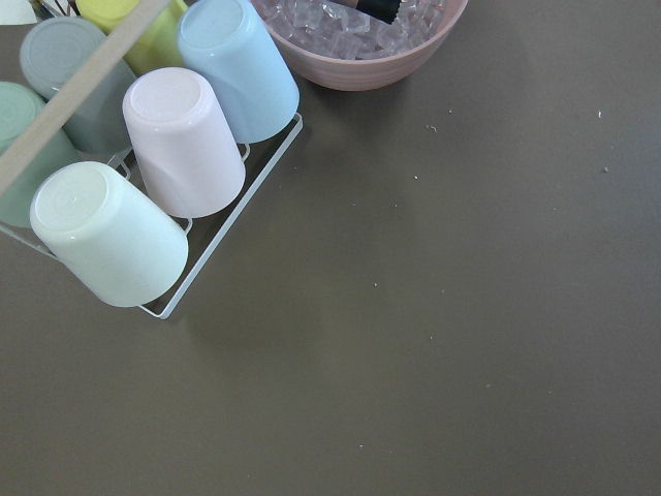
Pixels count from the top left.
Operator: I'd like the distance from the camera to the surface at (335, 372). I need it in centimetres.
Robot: 41cm
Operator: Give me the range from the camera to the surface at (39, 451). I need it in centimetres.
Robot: 39cm
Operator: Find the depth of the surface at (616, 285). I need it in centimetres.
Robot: 42cm
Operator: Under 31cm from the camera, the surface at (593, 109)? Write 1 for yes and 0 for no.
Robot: 0
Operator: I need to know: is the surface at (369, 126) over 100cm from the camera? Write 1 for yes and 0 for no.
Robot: 0
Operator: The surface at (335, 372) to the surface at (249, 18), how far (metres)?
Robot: 0.28m
